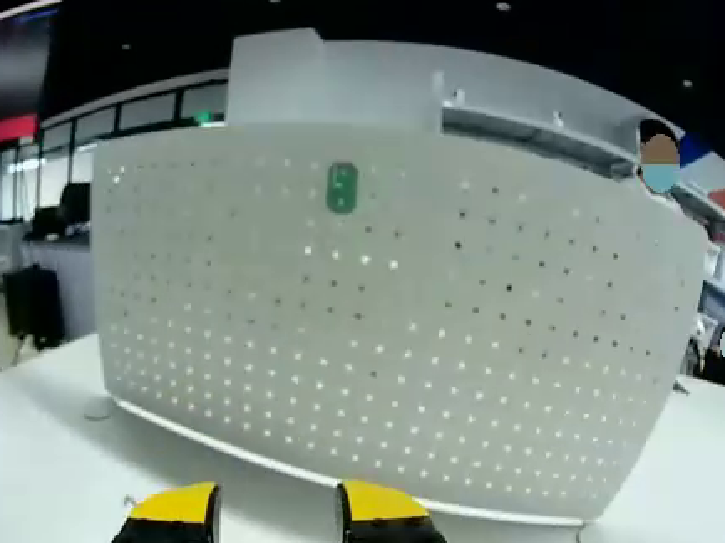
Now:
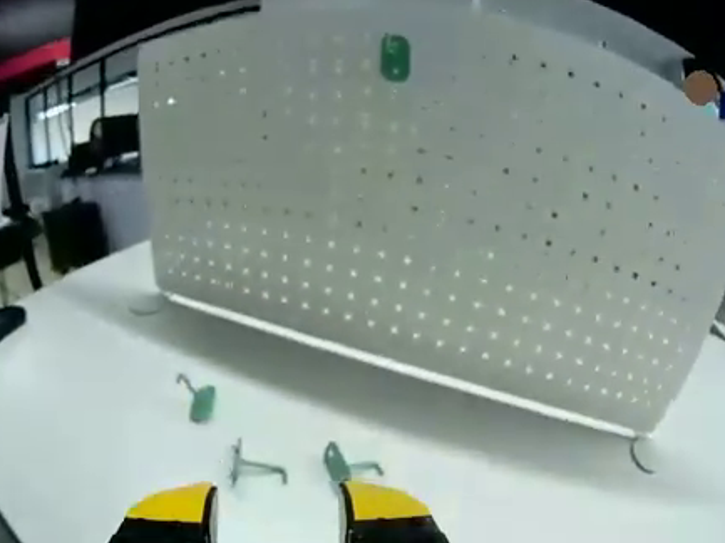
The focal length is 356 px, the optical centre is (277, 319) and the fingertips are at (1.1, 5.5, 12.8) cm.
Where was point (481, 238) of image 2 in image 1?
[424, 347]
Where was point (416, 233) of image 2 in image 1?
[358, 347]
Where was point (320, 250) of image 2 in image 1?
[263, 371]
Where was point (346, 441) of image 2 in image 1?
out of view
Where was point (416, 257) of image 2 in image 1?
[358, 371]
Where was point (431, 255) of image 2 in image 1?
[373, 369]
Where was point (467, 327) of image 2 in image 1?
[412, 429]
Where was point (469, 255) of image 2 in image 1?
[413, 362]
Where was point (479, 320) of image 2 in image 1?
[424, 422]
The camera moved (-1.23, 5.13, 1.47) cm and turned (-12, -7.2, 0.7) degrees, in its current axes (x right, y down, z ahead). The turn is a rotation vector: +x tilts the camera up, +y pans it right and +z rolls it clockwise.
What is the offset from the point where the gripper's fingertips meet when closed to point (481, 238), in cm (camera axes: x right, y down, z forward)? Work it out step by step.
In image 1: (424, 347)
Lens distortion: too large to triangulate
Depth by eye ≈ 27.0 cm
Right of the camera ≈ 17.9 cm
Down from the camera ≈ -7.1 cm
From the fingertips = (right, down, depth) - fingertips = (17.9, -7.1, 27.0) - (1.1, 5.5, 12.8) = (16.8, -12.6, 14.2) cm
Between the fingers? no
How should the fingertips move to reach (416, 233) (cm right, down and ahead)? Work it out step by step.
In image 1: (358, 347)
Lens distortion: too large to triangulate
Depth by eye ≈ 30.0 cm
Right of the camera ≈ 12.6 cm
Down from the camera ≈ -7.8 cm
From the fingertips = (right, down, depth) - fingertips = (12.6, -7.8, 30.0) - (1.1, 5.5, 12.8) = (11.5, -13.3, 17.2) cm
Between the fingers? no
